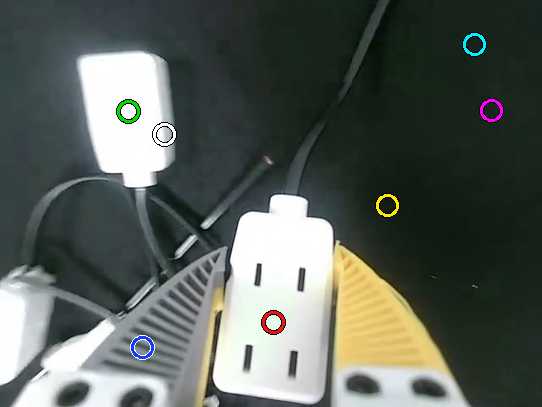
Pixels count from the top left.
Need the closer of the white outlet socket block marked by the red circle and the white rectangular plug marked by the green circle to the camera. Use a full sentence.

Between the white outlet socket block marked by the red circle and the white rectangular plug marked by the green circle, the one more in the foreground is the white outlet socket block.

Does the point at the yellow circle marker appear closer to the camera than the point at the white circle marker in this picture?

no

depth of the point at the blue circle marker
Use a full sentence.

The distance between the lens and the point at the blue circle marker is 9 cm.

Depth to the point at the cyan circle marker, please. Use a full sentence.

The range from the camera to the point at the cyan circle marker is 16 cm.

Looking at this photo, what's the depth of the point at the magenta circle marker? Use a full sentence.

From the lens, the point at the magenta circle marker is about 17 cm away.

